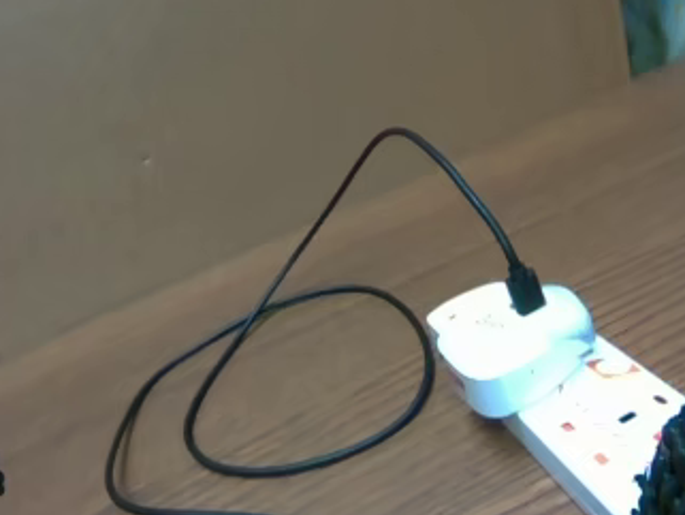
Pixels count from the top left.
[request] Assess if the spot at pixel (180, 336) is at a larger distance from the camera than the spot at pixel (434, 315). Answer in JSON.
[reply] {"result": true}
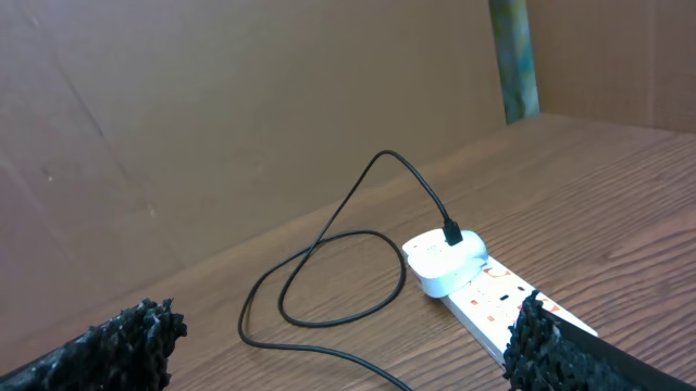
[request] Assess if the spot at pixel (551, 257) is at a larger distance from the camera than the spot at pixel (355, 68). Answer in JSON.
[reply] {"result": false}
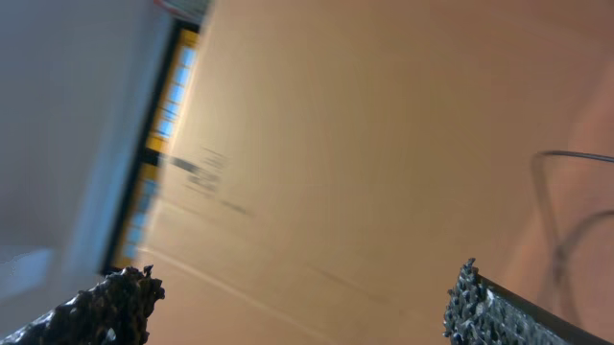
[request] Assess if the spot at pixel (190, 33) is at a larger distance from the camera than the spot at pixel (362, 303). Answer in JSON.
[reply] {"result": true}
